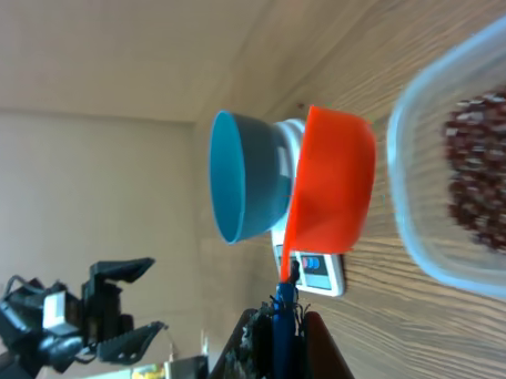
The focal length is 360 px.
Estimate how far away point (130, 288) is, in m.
1.082
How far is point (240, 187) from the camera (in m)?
0.531
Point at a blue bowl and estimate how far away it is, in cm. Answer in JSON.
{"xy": [250, 187], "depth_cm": 38.3}
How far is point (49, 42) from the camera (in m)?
0.639
